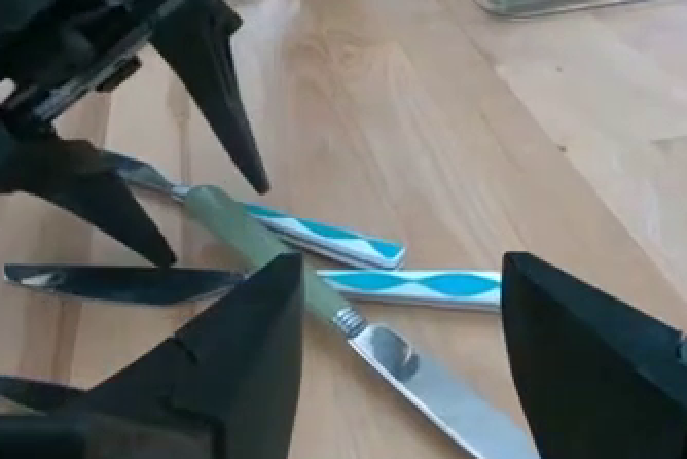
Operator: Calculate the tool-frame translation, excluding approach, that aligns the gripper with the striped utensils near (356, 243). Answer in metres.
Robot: left by 0.003 m, down by 0.075 m
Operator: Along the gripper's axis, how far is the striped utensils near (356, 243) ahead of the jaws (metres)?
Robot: 0.156 m
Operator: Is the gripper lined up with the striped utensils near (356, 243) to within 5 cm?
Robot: nope
